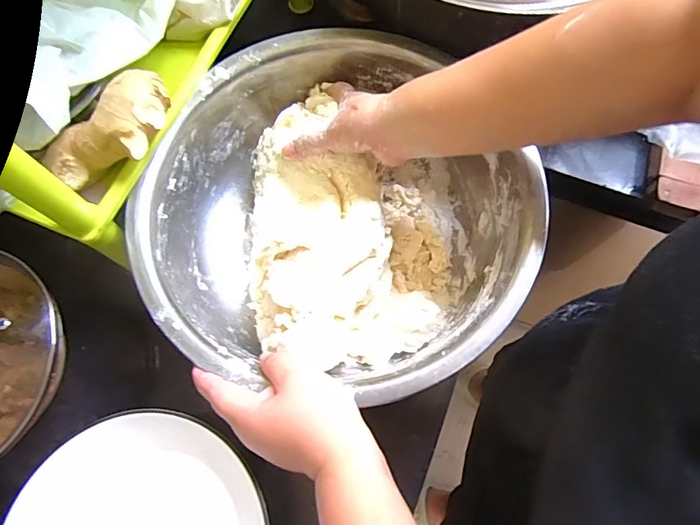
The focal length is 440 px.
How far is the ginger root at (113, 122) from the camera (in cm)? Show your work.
Endpoints: (163, 81), (64, 184)
True span ≈ 11.4 cm
Apparent span = √((163 − 64)² + (184 − 81)²) = 143 px
Depth = focal length × true span ÷ apparent span = 440 × 11.4 ÷ 143 = 35.1 cm
